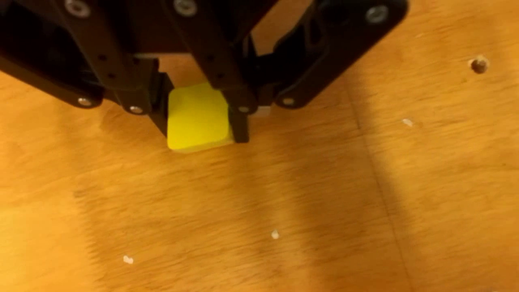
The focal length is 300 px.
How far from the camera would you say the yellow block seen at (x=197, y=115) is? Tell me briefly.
Roughly 142 mm from the viewpoint.
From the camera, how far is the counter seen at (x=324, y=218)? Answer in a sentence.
It's about 162 mm away.
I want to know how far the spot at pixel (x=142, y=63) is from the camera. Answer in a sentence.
It's roughly 109 mm from the lens.
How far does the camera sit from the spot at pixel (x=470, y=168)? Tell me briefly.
Somewhere near 164 mm.
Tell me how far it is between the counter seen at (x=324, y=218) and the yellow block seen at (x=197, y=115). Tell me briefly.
Roughly 87 mm.
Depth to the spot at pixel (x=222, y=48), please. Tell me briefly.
Close to 83 mm.
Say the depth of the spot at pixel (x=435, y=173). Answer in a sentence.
I'd say 163 mm.
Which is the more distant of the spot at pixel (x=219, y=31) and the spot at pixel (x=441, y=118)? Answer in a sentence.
The spot at pixel (x=441, y=118) is the more distant one.
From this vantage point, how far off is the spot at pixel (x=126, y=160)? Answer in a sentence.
I'd say 164 mm.
